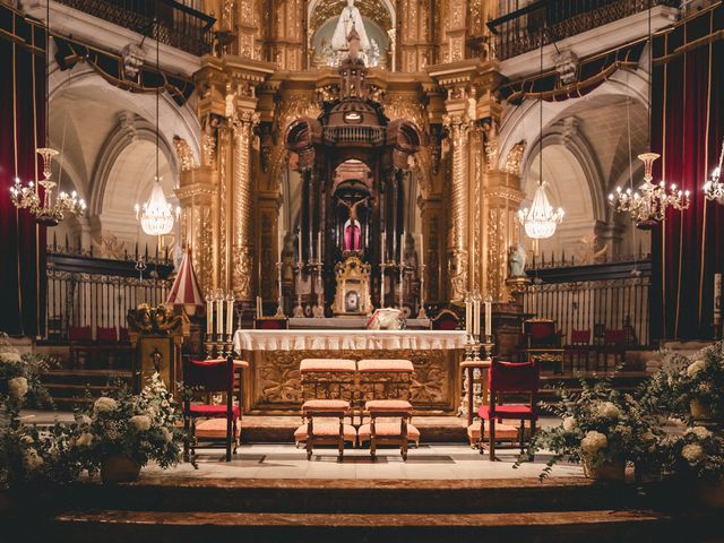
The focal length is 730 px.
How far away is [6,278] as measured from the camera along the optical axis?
946cm

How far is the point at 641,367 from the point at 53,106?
11.6m

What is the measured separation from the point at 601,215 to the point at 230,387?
1273 cm

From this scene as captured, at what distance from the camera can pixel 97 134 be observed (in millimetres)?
15523

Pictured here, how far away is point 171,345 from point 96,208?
10548 mm

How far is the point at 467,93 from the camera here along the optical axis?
12297mm

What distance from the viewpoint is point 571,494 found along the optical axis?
5176 millimetres

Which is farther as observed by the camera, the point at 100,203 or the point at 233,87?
the point at 100,203

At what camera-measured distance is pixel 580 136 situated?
626 inches

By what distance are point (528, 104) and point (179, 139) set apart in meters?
6.03

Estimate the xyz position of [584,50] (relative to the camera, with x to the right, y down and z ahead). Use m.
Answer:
(3.48, -3.46, 11.50)

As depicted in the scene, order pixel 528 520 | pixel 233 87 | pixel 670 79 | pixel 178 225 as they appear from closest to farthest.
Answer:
pixel 528 520, pixel 670 79, pixel 233 87, pixel 178 225

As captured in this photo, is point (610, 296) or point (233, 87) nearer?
point (233, 87)

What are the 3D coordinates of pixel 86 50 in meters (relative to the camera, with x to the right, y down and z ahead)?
(-4.09, -3.29, 10.91)

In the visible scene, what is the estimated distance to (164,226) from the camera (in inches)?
471

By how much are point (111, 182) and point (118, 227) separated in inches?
40.0

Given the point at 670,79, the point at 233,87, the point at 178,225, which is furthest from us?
the point at 178,225

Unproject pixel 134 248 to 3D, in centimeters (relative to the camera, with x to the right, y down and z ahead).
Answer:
(-522, -53, 1681)

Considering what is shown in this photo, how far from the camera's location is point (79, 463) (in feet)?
17.4

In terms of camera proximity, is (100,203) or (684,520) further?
(100,203)

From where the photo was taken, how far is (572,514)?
16.5 feet

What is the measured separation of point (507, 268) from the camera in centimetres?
1231

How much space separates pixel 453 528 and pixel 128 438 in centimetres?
230
